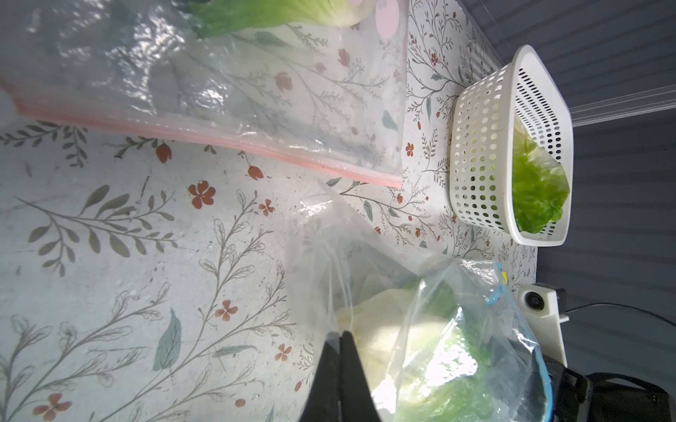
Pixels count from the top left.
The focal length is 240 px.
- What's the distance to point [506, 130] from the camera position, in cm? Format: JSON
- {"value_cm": 26.7}
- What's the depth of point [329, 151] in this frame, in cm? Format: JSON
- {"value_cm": 22.0}
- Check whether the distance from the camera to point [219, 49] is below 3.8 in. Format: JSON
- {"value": false}
